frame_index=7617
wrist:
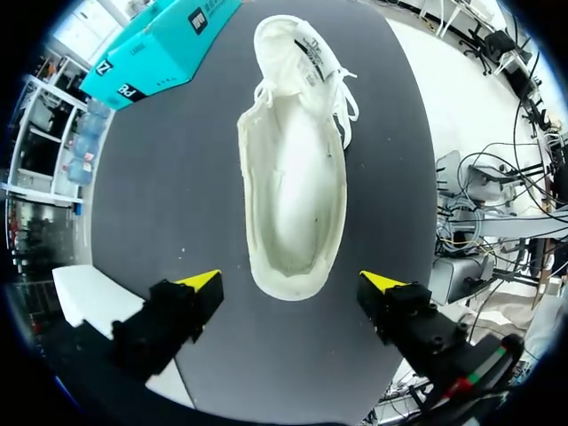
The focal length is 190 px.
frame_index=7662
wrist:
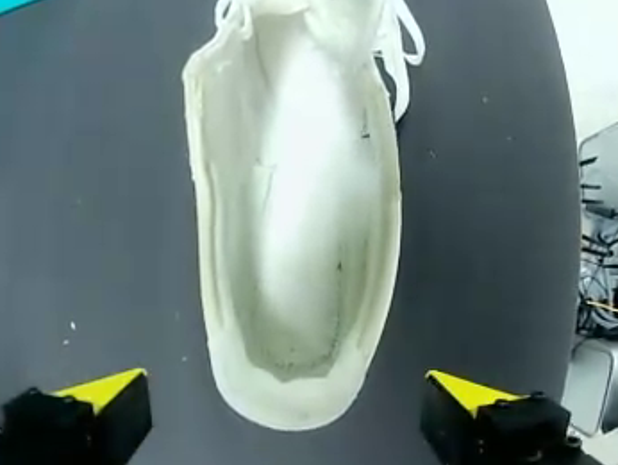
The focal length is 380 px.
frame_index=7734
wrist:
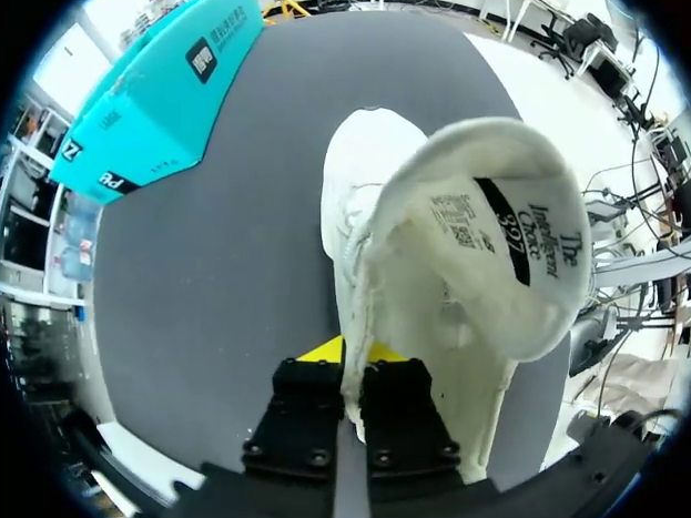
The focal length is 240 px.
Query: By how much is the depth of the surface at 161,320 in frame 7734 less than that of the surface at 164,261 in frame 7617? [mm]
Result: 32 mm
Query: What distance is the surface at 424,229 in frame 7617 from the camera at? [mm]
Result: approx. 201 mm
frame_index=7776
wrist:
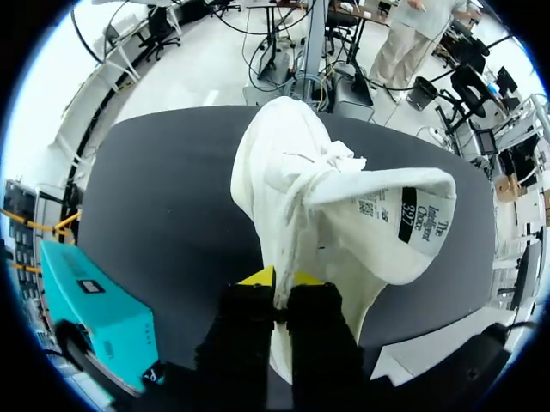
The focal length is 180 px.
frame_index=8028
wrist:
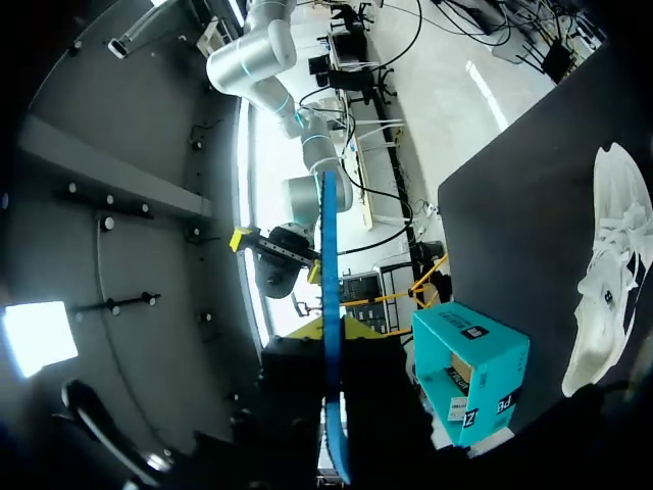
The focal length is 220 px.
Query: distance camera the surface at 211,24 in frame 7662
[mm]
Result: approx. 235 mm
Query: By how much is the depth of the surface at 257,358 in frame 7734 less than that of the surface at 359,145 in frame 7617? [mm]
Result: 32 mm
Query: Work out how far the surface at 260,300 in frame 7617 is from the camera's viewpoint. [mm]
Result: approx. 215 mm
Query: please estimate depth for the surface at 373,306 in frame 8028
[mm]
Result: approx. 2689 mm
